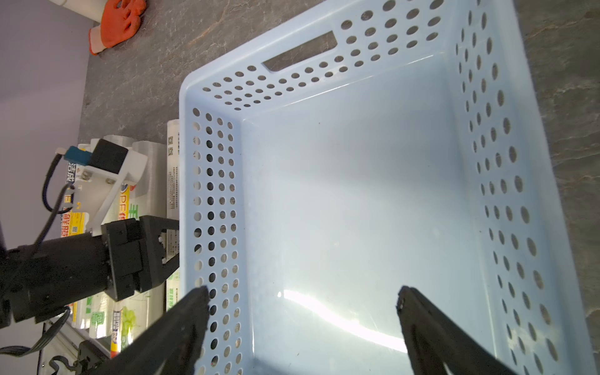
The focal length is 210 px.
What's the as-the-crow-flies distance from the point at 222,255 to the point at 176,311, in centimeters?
16.8 cm

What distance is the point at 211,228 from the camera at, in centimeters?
22.8 cm

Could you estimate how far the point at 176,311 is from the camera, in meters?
0.078 m

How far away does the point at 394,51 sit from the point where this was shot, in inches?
7.3 in

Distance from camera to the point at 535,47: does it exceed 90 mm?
yes

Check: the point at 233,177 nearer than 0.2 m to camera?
no

